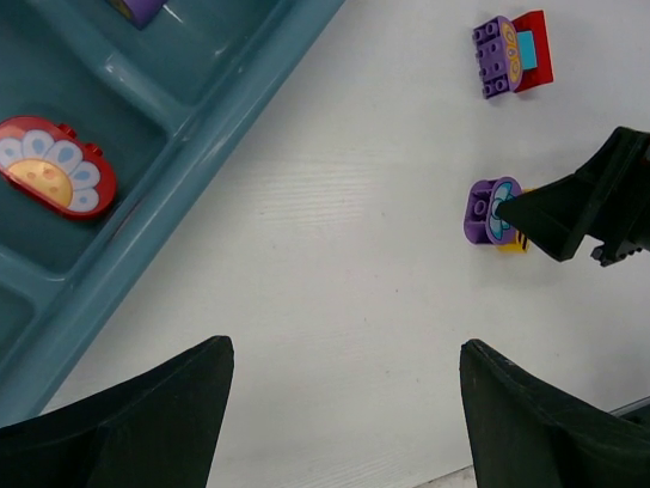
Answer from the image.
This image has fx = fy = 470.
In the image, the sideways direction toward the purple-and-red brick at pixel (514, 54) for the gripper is right.
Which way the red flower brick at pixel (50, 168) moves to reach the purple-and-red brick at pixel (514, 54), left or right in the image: right.
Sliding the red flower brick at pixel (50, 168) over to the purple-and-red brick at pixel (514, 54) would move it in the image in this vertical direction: up.
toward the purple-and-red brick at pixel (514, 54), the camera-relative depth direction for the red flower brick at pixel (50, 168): farther
